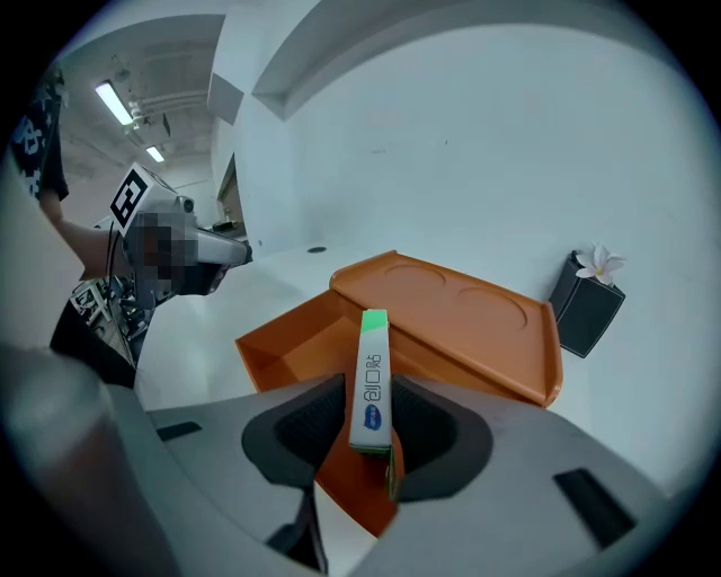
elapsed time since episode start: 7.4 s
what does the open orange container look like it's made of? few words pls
Plastic, by the look of it
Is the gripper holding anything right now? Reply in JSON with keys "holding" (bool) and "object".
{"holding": true, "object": "slim white and green box with Chinese text"}
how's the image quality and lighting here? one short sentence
It's evenly lit and mostly sharp, with strong fisheye distortion and dark corners.
Camera distance of pixel (x=357, y=287) in cm? Answer in a sentence.
The camera's distance to pixel (x=357, y=287) comes out to 21.4 centimetres.
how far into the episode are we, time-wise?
7.4 s in
Which lies at a shorter distance from the camera: pixel (x=239, y=151) or the bandage box at (x=371, y=381)? Answer in a sentence.
Of pixel (x=239, y=151) and the bandage box at (x=371, y=381), the camera is closer to the bandage box at (x=371, y=381).
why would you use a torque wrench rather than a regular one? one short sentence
It lets you tighten a bolt to a set torque so you don't over- or under-tighten it.
